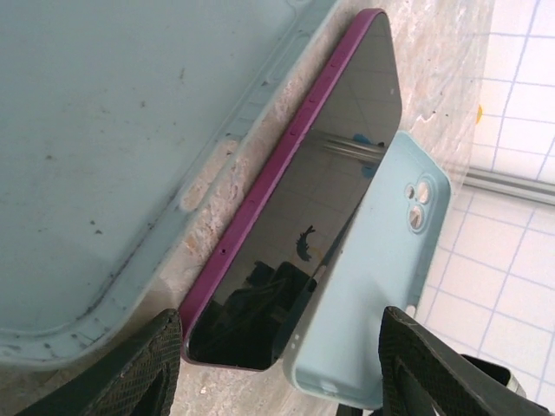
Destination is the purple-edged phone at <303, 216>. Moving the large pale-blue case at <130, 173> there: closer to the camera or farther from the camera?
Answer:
farther
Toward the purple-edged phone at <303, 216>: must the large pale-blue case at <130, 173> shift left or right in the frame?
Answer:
right
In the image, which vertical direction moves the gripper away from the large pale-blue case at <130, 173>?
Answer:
down
